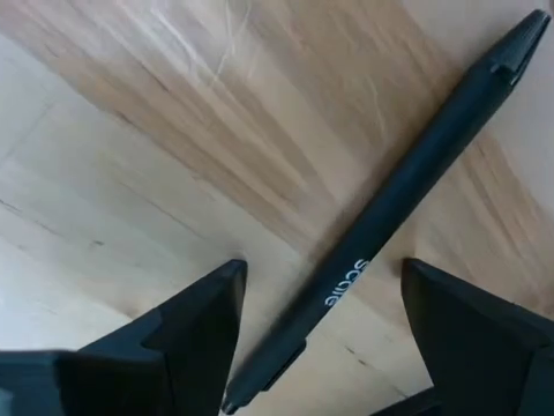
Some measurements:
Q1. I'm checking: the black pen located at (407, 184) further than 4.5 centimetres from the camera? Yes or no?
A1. Yes

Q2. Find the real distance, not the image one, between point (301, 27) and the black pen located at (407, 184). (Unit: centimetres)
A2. roughly 4.2 centimetres

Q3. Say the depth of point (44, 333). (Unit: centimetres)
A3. I'd say 12.1 centimetres.

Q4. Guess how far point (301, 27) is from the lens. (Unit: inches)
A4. Approximately 2.9 inches.

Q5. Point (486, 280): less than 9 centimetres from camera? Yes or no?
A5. No

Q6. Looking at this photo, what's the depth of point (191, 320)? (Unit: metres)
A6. Point (191, 320) sits about 0.069 metres away.

